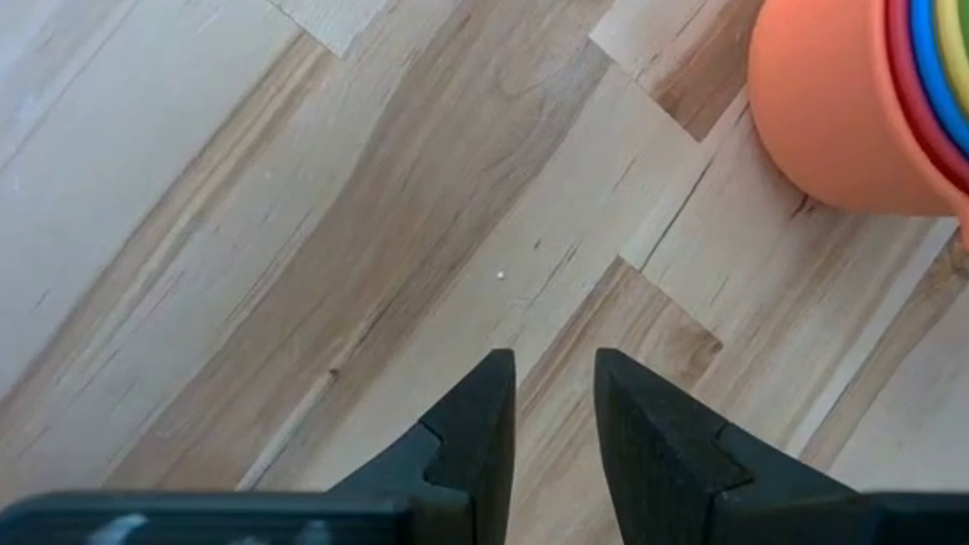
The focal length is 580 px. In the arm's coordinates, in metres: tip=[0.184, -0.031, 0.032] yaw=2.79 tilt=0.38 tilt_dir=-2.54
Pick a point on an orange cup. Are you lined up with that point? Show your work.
Orange cup: at (837, 138)
Where the gripper would land: (509, 341)
Offset right in the image ≈ 0.070 m
Offset up in the image ≈ 0.050 m
Image right, in the arm's axes = (cos(yaw), sin(yaw)) = (cos(2.79), sin(2.79)) = (-0.939, 0.344)
Image up, in the arm's axes = (-sin(yaw), cos(yaw)) = (-0.344, -0.939)
Move = offset right · image right + offset up · image up = 0.070 · (-0.939, 0.344) + 0.050 · (-0.344, -0.939) = (-0.083, -0.023) m
Target = tip + move = (0.184, -0.031) + (-0.083, -0.023) = (0.101, -0.054) m
Length of the move = √((-0.083)² + (-0.023)²) = 0.086 m
Lined up (within 0.02 m)? 0.086 ≥ 0.02, so no
